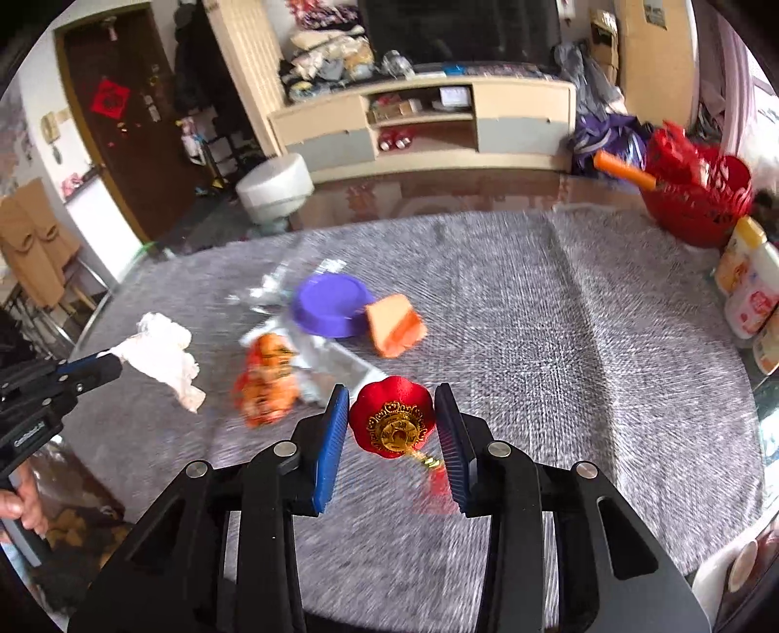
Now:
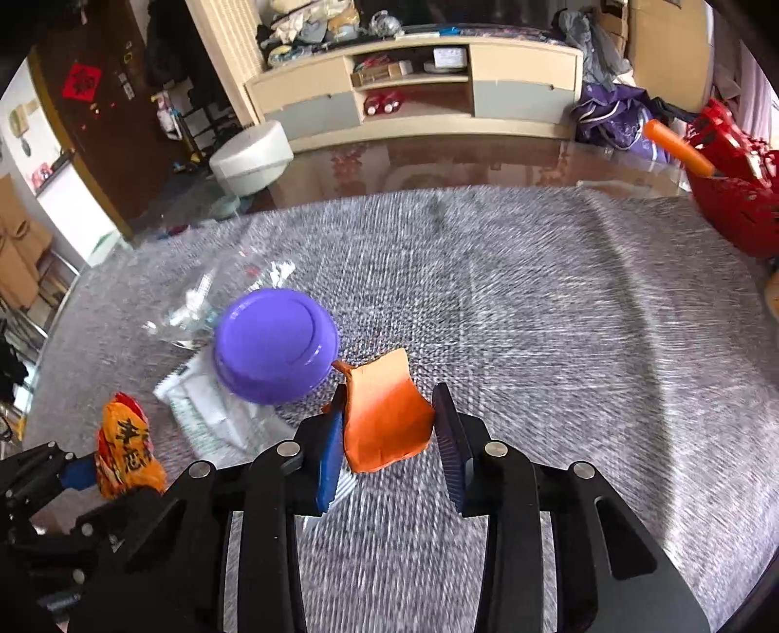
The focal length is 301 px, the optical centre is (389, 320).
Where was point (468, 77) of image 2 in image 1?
[472, 114]
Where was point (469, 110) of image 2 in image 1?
[473, 146]
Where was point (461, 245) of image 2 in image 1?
[454, 250]
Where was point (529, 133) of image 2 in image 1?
[529, 166]
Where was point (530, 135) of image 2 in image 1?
[530, 167]
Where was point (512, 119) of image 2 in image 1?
[513, 153]
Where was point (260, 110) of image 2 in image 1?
[282, 143]
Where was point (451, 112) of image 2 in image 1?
[457, 148]
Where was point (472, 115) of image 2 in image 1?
[477, 150]
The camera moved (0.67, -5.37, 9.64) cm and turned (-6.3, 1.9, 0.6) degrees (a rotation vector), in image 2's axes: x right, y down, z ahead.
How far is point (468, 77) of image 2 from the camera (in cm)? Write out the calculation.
Same point in image 1: (472, 114)
Lens distortion: too large to triangulate
Depth by eye ≈ 89.4 cm
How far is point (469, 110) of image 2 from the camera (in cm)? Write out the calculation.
Same point in image 1: (473, 146)
Lens distortion: too large to triangulate
Depth by eye ≈ 104.8 cm
